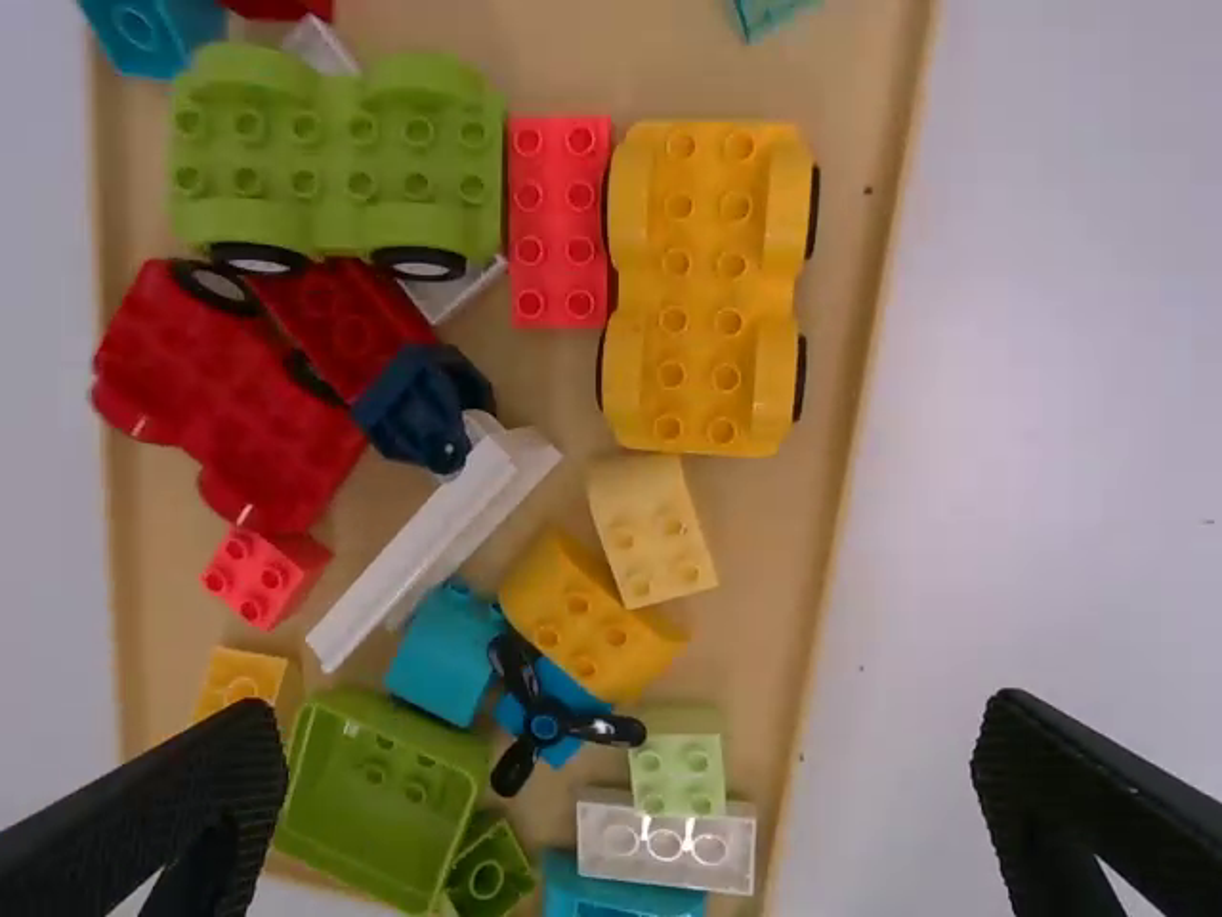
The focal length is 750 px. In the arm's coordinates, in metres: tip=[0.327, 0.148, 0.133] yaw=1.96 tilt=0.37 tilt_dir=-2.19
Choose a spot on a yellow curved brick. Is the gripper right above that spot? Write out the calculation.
Yellow curved brick: at (585, 621)
Going straight down, the gripper lands at: (726, 498)
Offset right in the picture: about -0.044 m
Offset up in the picture: about -0.039 m
Picture right, in the arm's axes = (cos(yaw), sin(yaw)) = (cos(1.96), sin(1.96)) = (-0.379, 0.925)
Picture up, in the arm's axes = (-sin(yaw), cos(yaw)) = (-0.925, -0.379)
Move = offset right * picture right + offset up * picture up = -0.044 * (-0.379, 0.925) + (-0.039) * (-0.925, -0.379) = (0.053, -0.026) m
New position = tip + move = (0.327, 0.148) + (0.053, -0.026) = (0.380, 0.122) m
Length of the move = sqrt(0.053^2 + (-0.026)^2) = 0.059 m
Lined up (within 0.02 m)? 0.059 >= 0.02, so no
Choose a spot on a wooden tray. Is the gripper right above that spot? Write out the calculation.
Wooden tray: at (783, 554)
Going straight down, the gripper lands at: (726, 498)
Offset right in the picture: about 0.019 m
Offset up in the picture: about -0.019 m
Picture right, in the arm's axes = (cos(yaw), sin(yaw)) = (cos(1.96), sin(1.96)) = (-0.379, 0.925)
Picture up, in the arm's axes = (-sin(yaw), cos(yaw)) = (-0.925, -0.379)
Move = offset right * picture right + offset up * picture up = 0.019 * (-0.379, 0.925) + (-0.019) * (-0.925, -0.379) = (0.010, 0.025) m
New position = tip + move = (0.327, 0.148) + (0.010, 0.025) = (0.337, 0.173) m
Length of the move = sqrt(0.010^2 + 0.025^2) = 0.027 m
Lined up (within 0.02 m)? 0.027 >= 0.02, so no
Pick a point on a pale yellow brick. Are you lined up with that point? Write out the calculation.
Pale yellow brick: at (650, 532)
Going straight down, the gripper lands at: (726, 498)
Offset right in the picture: about -0.023 m
Offset up in the picture: about -0.008 m
Picture right, in the arm's axes = (cos(yaw), sin(yaw)) = (cos(1.96), sin(1.96)) = (-0.379, 0.925)
Picture up, in the arm's axes = (-sin(yaw), cos(yaw)) = (-0.925, -0.379)
Move = offset right * picture right + offset up * picture up = -0.023 * (-0.379, 0.925) + (-0.008) * (-0.925, -0.379) = (0.016, -0.018) m
New position = tip + move = (0.327, 0.148) + (0.016, -0.018) = (0.343, 0.130) m
Length of the move = sqrt(0.016^2 + (-0.018)^2) = 0.024 m
Lined up (within 0.02 m)? 0.024 >= 0.02, so no
